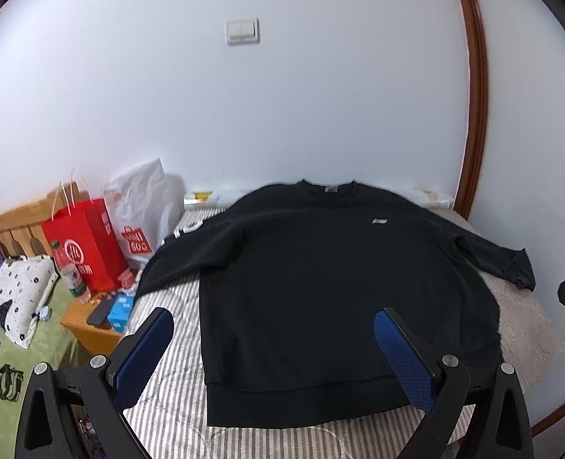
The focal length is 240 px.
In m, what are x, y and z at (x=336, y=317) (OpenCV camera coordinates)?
(0.081, 0.131, 0.335)

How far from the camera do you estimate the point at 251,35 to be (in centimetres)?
48.3

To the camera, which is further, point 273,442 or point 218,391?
point 218,391

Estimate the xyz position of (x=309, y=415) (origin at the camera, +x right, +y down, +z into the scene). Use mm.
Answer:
(31, 202, 203)

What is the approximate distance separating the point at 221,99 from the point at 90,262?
61.0 centimetres

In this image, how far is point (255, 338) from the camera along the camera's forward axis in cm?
29.7

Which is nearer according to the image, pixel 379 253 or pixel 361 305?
pixel 361 305

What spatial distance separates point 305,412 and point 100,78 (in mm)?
952

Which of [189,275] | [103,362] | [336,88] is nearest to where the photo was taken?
[103,362]

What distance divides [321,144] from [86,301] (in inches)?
34.43

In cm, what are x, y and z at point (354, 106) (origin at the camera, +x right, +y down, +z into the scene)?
(20.7, -35.3, 60.0)

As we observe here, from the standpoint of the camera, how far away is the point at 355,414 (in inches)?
7.92

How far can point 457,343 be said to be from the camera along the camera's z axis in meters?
0.26

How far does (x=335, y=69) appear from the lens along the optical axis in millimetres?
546

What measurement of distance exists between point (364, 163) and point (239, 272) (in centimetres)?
50.9

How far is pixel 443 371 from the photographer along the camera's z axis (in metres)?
0.06

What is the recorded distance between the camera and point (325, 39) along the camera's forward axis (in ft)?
1.63

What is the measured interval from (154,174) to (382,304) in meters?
0.64

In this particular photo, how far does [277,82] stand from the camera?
0.56 metres

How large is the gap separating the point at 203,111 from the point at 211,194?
0.25m

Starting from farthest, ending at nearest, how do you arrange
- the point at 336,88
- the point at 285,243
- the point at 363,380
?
the point at 336,88
the point at 285,243
the point at 363,380

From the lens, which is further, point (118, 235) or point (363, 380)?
point (118, 235)

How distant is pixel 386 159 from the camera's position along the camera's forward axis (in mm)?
682
